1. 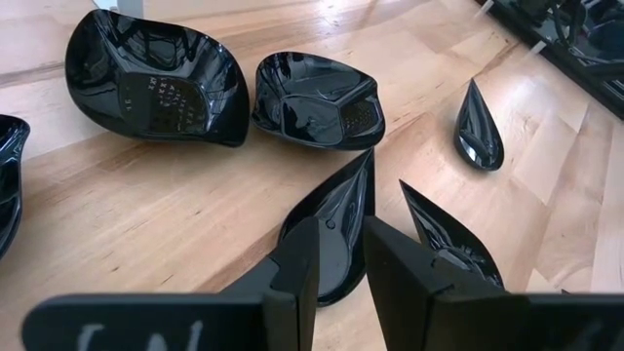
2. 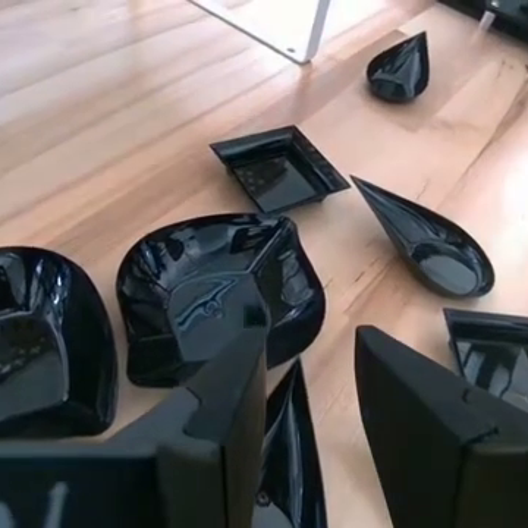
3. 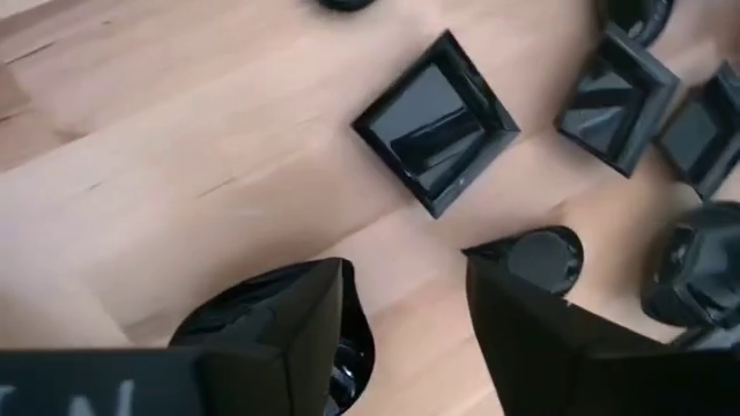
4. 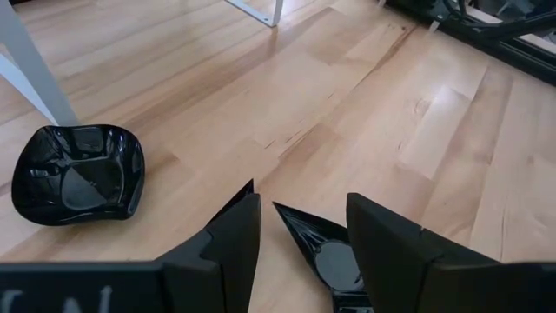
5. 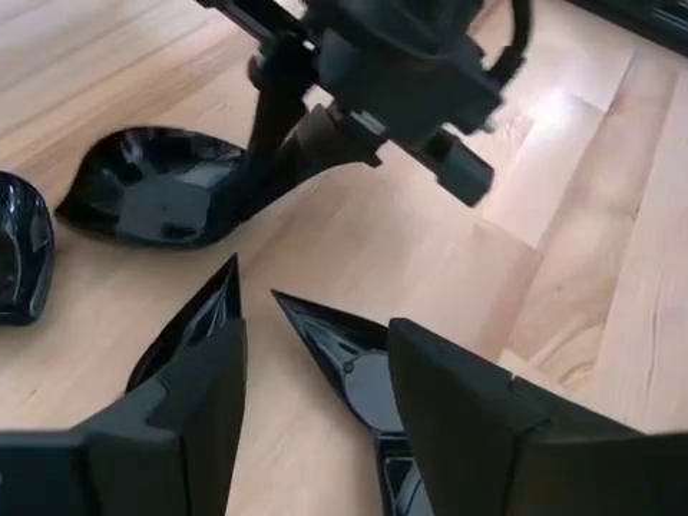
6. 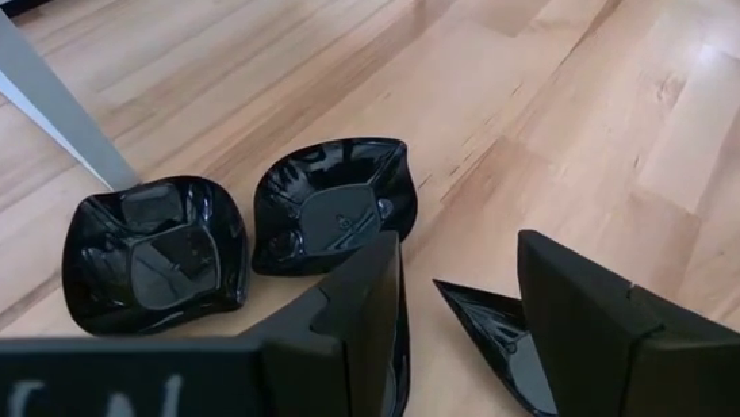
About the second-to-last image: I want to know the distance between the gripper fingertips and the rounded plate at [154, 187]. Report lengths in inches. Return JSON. {"answer_in": 7.1}
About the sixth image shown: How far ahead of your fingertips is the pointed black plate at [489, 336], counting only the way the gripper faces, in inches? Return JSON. {"answer_in": 3.2}
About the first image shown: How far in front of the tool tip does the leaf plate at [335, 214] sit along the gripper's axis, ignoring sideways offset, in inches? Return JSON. {"answer_in": 2.4}
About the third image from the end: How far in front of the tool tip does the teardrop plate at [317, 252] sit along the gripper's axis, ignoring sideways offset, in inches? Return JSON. {"answer_in": 3.4}
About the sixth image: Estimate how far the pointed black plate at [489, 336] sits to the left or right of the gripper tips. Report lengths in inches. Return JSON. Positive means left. {"left_in": -0.9}
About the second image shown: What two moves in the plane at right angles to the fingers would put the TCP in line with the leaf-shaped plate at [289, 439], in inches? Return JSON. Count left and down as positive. {"left_in": 0.1, "down_in": 2.6}
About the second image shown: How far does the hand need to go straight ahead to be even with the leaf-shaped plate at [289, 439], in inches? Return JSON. {"answer_in": 2.0}
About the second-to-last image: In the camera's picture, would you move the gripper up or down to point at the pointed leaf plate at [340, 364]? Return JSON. {"answer": "down"}
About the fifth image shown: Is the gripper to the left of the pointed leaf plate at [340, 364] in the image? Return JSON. {"answer": true}
